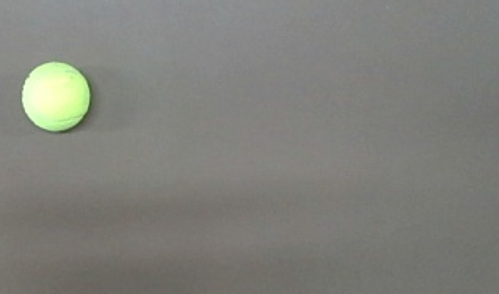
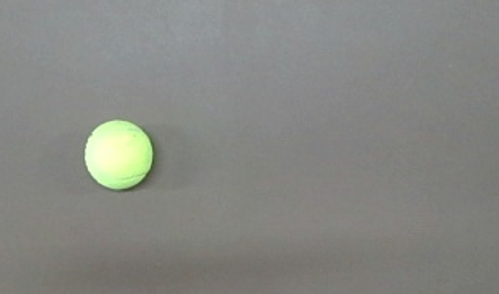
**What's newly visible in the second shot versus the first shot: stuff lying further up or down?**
Up.

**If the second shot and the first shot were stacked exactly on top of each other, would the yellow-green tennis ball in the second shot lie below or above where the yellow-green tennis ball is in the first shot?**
Below.

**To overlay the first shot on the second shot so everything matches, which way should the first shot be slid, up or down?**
Down.

